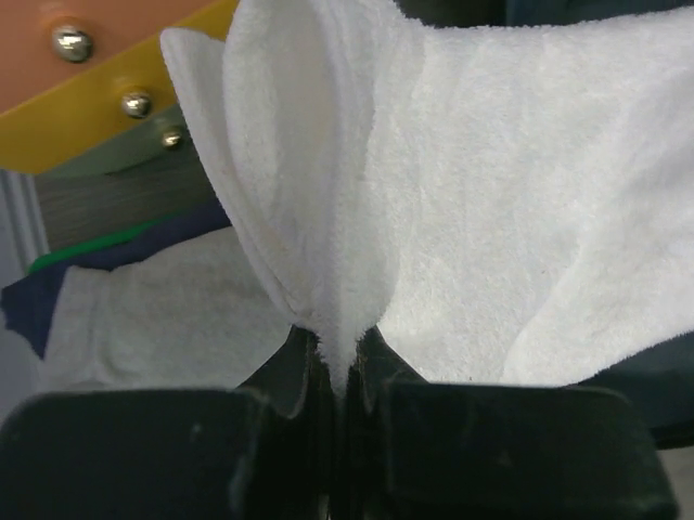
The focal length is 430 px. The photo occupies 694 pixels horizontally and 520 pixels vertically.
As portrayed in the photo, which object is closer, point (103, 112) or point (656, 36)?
point (656, 36)

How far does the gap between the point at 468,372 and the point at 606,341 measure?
9.9 cm

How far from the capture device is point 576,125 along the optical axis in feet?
0.795

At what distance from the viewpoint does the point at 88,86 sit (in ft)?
0.897

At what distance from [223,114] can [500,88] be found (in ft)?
0.501

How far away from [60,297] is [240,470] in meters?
0.369

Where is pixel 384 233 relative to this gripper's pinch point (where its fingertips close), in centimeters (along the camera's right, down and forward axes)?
(2.0, -3.1, 4.1)

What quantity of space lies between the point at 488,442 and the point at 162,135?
0.405 metres

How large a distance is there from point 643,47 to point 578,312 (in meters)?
0.157

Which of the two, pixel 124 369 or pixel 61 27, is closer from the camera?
pixel 61 27

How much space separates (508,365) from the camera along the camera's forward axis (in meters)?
0.223

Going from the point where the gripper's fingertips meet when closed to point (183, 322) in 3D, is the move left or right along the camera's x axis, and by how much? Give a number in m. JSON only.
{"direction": "left", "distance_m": 0.119}

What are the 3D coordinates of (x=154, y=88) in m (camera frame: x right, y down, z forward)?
(-0.141, -0.127, 0.308)

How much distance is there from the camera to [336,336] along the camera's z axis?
109mm

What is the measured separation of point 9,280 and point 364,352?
48.9 cm

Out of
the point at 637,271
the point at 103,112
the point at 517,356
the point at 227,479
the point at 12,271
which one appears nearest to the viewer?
the point at 227,479

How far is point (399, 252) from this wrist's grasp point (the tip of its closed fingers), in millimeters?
61

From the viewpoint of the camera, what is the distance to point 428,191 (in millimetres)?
214

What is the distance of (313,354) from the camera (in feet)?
0.320

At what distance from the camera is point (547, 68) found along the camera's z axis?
23.2 centimetres

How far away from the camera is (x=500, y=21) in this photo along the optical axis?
0.367 m

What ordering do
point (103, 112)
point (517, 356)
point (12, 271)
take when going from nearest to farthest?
point (517, 356) → point (103, 112) → point (12, 271)

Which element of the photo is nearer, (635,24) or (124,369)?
(635,24)

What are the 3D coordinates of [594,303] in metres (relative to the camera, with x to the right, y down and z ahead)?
(0.144, 0.024, 0.246)

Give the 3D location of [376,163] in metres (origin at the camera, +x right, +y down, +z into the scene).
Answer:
(0.013, -0.045, 0.193)

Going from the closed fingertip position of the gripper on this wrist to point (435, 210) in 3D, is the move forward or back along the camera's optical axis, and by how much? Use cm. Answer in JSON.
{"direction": "forward", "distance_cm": 6.5}

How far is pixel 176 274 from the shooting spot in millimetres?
319
